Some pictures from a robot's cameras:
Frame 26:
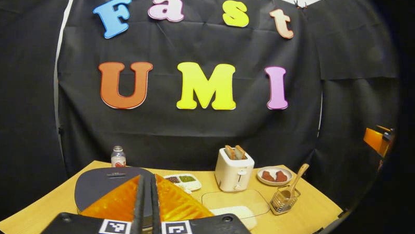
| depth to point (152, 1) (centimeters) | 73.9 |
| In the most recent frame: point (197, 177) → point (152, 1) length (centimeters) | 114.0 |
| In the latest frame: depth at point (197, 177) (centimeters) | 74.1 |
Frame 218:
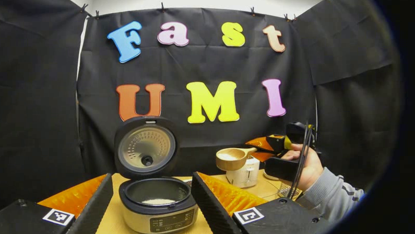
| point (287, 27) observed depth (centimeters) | 116.7 |
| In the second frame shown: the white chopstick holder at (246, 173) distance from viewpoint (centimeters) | 69.8 |
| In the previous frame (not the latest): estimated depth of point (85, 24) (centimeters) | 63.9 |
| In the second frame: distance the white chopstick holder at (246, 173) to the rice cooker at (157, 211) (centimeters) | 46.6 |
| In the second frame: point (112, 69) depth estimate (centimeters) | 88.7 |
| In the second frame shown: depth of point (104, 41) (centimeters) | 86.9 |
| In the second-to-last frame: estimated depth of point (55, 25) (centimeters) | 50.9 |
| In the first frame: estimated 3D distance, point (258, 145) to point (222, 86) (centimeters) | 42.1 |
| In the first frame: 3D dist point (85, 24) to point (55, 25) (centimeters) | 19.7 |
